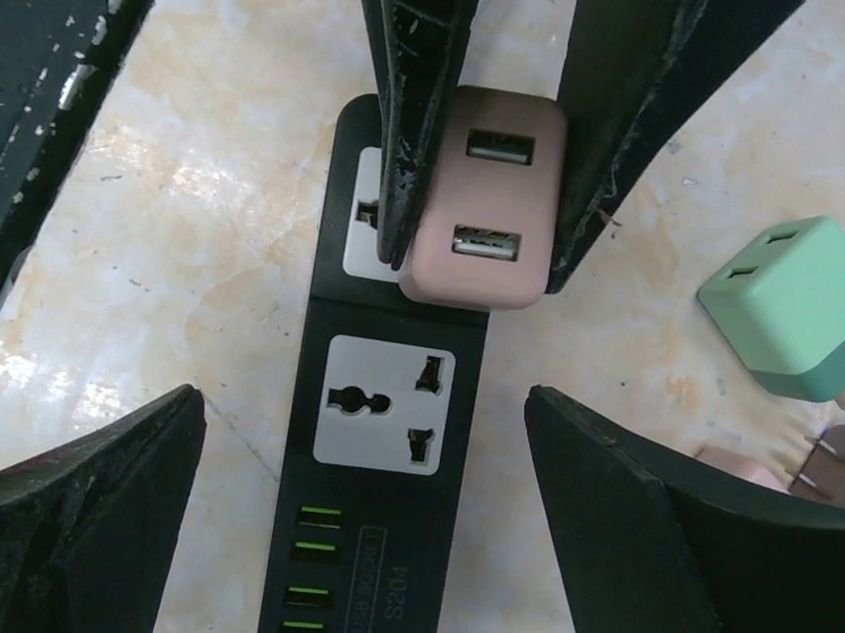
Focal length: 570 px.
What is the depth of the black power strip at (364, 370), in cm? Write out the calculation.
Real span ≈ 4.8 cm
Edge pixels: (298, 360), (476, 388)
Span in the image = √((476 − 298)² + (388 − 360)²) = 180 px
Distance = focal length × real span ÷ span in the image = 570 × 4.8 ÷ 180 = 15.2 cm
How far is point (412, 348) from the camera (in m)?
0.152
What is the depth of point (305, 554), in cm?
15.0
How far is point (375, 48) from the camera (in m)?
0.084
